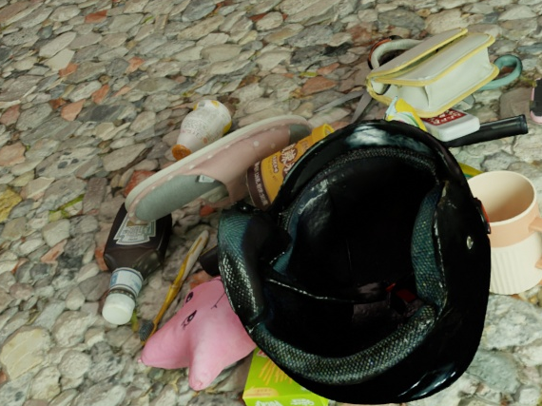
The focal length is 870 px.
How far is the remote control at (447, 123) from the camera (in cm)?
113.8
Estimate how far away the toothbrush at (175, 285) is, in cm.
108.1
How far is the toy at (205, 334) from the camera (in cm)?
94.6
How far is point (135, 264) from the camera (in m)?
1.102
